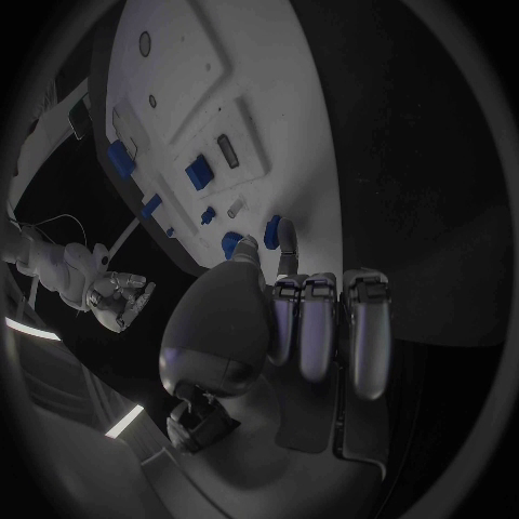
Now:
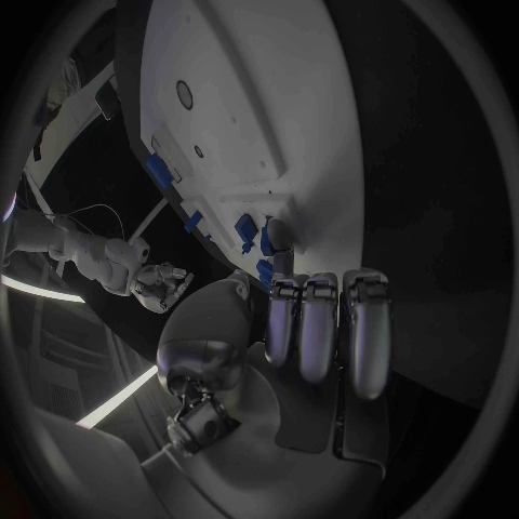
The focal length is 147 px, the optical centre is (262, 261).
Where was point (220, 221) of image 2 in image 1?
[179, 201]
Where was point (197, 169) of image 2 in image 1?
[153, 134]
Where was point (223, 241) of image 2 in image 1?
[184, 227]
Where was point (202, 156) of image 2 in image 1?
[156, 104]
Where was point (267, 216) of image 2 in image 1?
[218, 139]
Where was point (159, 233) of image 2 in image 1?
[130, 257]
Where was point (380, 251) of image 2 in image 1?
[354, 132]
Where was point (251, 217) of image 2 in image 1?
[204, 158]
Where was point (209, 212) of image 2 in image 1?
[167, 191]
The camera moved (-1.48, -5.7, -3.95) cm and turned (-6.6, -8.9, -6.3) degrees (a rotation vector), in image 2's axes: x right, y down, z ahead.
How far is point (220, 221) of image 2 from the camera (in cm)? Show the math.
In image 1: (179, 201)
Lens distortion: too large to triangulate
Depth ≈ 25.6 cm
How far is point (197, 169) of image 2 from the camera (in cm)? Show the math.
In image 1: (153, 134)
Lens distortion: too large to triangulate
Depth ≈ 17.2 cm
